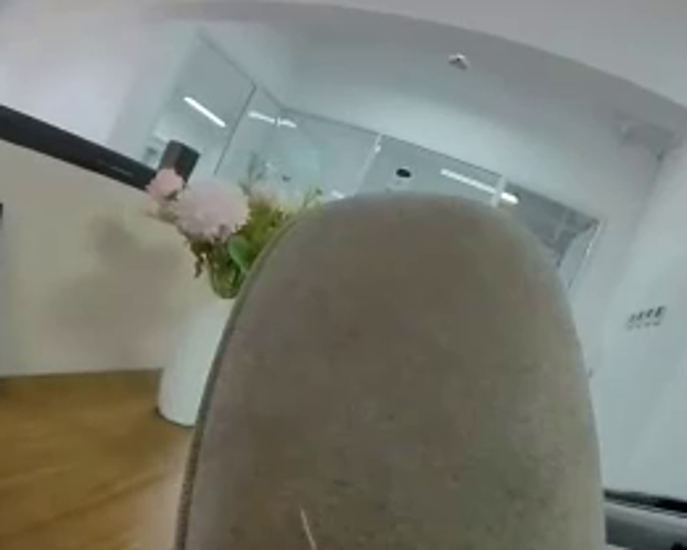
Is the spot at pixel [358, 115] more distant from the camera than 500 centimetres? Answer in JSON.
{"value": false}
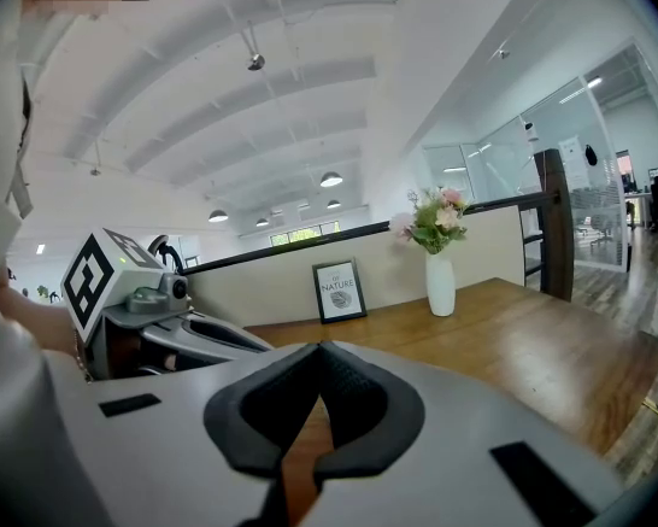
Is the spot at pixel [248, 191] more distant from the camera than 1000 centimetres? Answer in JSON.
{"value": false}
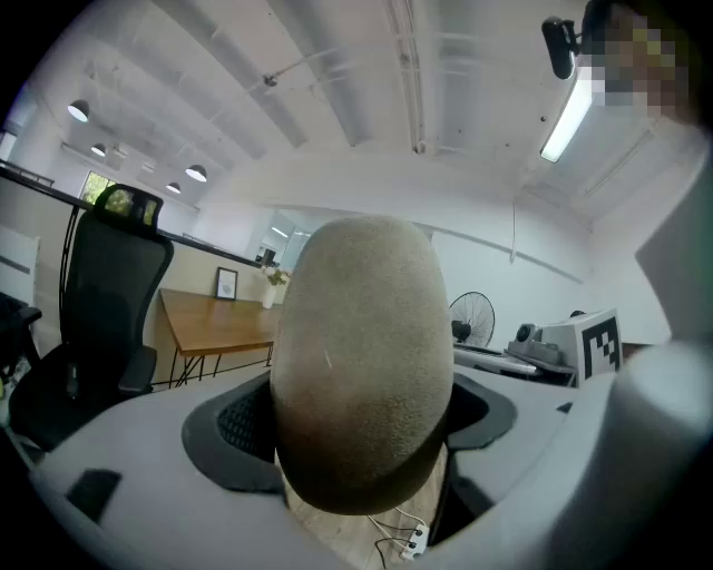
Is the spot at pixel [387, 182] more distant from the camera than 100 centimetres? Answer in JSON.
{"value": true}
